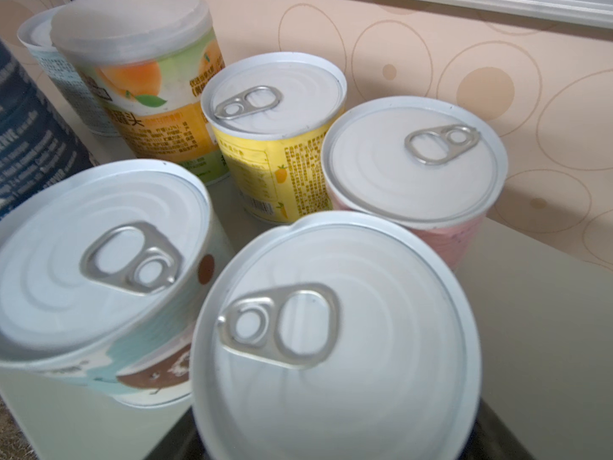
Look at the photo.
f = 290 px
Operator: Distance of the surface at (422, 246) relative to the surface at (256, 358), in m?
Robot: approx. 0.057 m
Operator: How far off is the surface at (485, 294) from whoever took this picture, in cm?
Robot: approx. 13.6 cm
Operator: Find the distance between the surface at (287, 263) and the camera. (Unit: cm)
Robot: approx. 9.0 cm
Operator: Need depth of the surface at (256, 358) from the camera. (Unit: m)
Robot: approx. 0.074 m
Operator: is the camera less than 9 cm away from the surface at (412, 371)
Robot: yes
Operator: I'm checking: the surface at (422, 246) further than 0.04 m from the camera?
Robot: yes
